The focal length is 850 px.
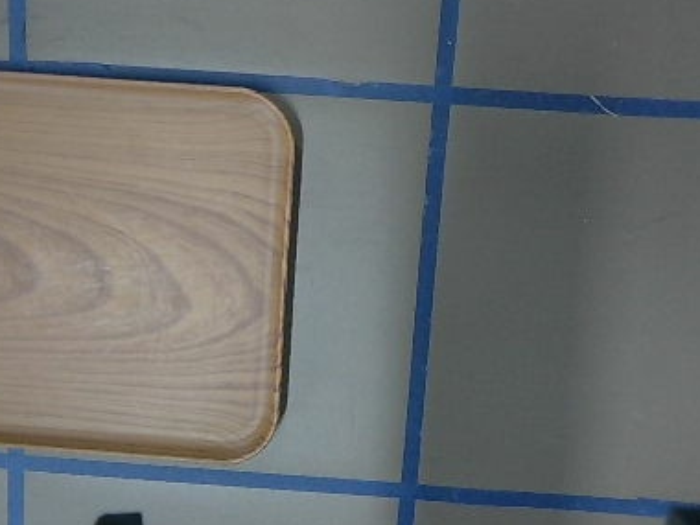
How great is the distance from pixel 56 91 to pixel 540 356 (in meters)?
0.33

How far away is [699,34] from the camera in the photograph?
0.48 meters

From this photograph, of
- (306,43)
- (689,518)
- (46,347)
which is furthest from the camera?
(46,347)

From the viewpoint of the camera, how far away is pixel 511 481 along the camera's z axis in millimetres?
533

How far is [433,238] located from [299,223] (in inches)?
3.13

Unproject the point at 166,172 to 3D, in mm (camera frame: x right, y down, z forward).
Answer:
(-107, -53, 495)

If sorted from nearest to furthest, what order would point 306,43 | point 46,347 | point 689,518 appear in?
point 689,518, point 306,43, point 46,347

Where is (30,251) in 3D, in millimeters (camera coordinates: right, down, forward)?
(-190, -7, 506)

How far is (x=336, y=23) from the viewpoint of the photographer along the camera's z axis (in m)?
0.48

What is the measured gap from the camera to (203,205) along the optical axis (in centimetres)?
49.9

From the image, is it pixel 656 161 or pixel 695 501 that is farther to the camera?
pixel 695 501

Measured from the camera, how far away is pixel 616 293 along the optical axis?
50.8 cm

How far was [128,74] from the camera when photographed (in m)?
0.48

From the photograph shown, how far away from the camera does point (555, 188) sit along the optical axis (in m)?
0.50

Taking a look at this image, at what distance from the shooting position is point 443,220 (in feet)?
1.64

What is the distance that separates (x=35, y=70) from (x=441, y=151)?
23.9cm

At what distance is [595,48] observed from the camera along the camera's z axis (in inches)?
18.86

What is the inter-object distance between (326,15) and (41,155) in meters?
0.18

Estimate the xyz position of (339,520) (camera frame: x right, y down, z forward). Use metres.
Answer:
(-0.006, 0.160, 0.539)

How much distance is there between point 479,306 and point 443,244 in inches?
1.73

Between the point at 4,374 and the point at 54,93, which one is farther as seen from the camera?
the point at 4,374

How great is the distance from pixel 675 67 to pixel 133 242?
0.33 metres
